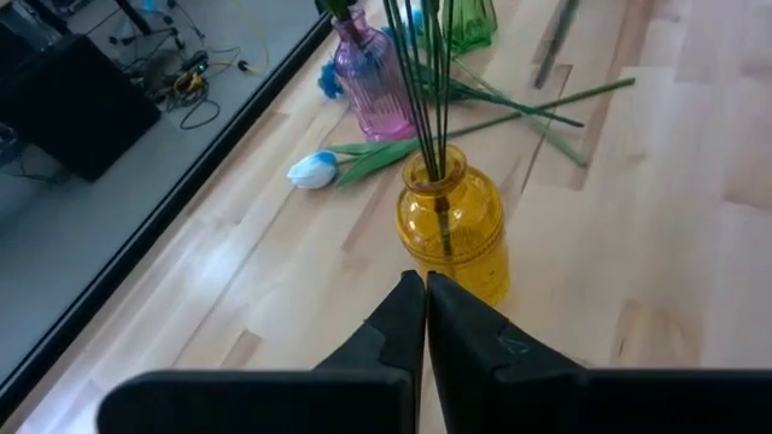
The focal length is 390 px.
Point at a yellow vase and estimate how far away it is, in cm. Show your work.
Pixel: (449, 209)
Edge pixels: (400, 232), (503, 222)
Size in the image = sqrt((503 - 400)^2 + (232 - 222)^2) = 103 px
Physical size: about 5.9 cm
Distance from the camera = focal length * physical size / size in the image = 390 * 5.9 / 103 = 22.3 cm
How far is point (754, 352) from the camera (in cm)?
21.7
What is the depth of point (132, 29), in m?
3.22
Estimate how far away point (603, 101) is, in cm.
35.2
